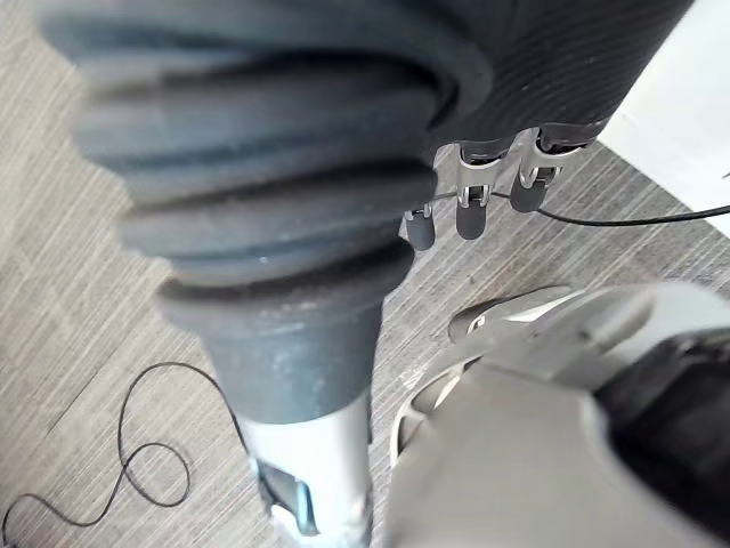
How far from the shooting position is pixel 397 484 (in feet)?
0.251

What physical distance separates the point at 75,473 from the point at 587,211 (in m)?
1.133

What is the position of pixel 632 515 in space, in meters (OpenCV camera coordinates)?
(0.054, 0.045, 0.066)

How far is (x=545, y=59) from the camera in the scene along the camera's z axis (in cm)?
7.8

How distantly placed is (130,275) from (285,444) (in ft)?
2.573

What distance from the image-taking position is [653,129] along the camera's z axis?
19.25 inches

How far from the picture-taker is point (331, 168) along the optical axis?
0.048 meters

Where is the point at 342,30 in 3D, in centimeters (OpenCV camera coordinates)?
(-0.2, -3.1, 4.2)

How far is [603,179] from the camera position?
0.551m

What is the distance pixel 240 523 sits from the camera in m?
0.674

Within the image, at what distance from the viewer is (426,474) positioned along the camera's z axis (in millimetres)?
74

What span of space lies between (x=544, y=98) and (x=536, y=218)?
54.6 cm

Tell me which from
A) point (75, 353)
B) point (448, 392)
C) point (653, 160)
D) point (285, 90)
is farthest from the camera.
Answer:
point (75, 353)

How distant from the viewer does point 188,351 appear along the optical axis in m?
0.684

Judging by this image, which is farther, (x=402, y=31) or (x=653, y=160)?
(x=653, y=160)

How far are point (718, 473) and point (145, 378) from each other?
82.6cm

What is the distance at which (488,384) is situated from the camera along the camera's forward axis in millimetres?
89

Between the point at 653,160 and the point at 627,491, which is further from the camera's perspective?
the point at 653,160

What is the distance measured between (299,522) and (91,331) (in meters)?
0.848

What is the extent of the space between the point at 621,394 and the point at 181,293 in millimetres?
79

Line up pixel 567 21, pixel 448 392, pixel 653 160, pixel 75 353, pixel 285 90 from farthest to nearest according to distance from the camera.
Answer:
pixel 75 353
pixel 653 160
pixel 448 392
pixel 567 21
pixel 285 90

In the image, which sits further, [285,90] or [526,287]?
[526,287]

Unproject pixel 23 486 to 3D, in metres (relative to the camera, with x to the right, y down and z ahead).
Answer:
(-0.764, 0.456, 0.770)
